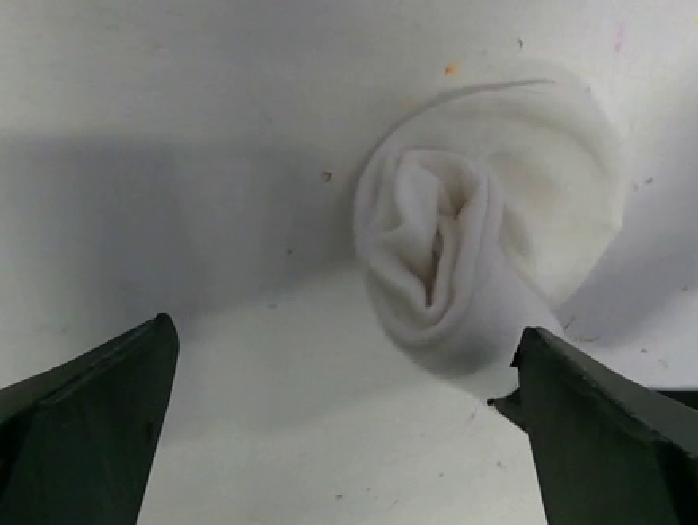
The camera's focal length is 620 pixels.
<question>Between the white sock at x=477, y=236 and pixel x=614, y=401, how far is it?
a. 0.047 m
b. 0.068 m</question>
<answer>b.</answer>
<question>distance pixel x=250, y=194 and pixel x=641, y=274
a. 0.298 m
b. 0.089 m
c. 0.163 m</question>
<answer>c.</answer>
<question>Based on this photo, what's the distance between pixel x=369, y=482 and pixel x=43, y=363?
a. 0.200 m
b. 0.127 m</question>
<answer>b.</answer>
<question>Tell me the distance between the camera and pixel x=641, y=274.
a. 0.987 m
b. 0.486 m
c. 0.239 m
d. 0.118 m</question>
<answer>c.</answer>
<question>What's the distance to the white sock at x=477, y=236 from the camera position?
a. 0.155 m
b. 0.092 m
c. 0.054 m</question>
<answer>a.</answer>
<question>How far away from the viewer does pixel x=250, y=194 sit?
a. 0.158 m
b. 0.083 m</question>
<answer>a.</answer>
<question>What depth would a depth sensor at the camera report for pixel x=614, y=401?
a. 0.094 m
b. 0.062 m</question>
<answer>a.</answer>
